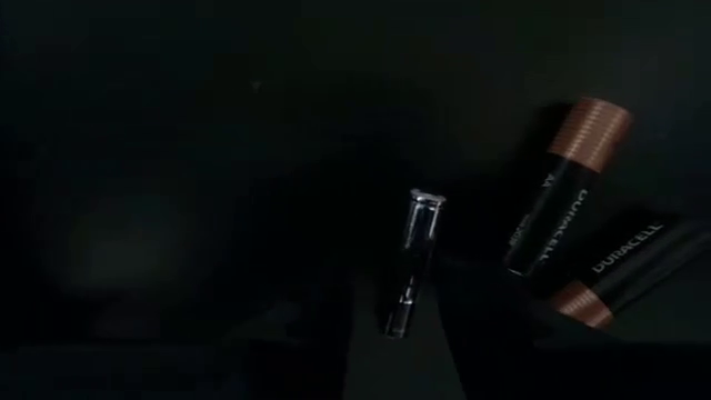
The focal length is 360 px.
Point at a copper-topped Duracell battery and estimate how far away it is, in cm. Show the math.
Pixel: (596, 123)
Endpoints: (510, 269), (609, 102)
Span in pixels = sqrt((609 - 510)^2 + (269 - 102)^2) = 194 px
Real span ≈ 4.9 cm
Depth = focal length * real span / span in pixels = 360 * 4.9 / 194 = 9.1 cm
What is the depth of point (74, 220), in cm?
10.5
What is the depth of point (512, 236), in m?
0.10
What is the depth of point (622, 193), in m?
0.11
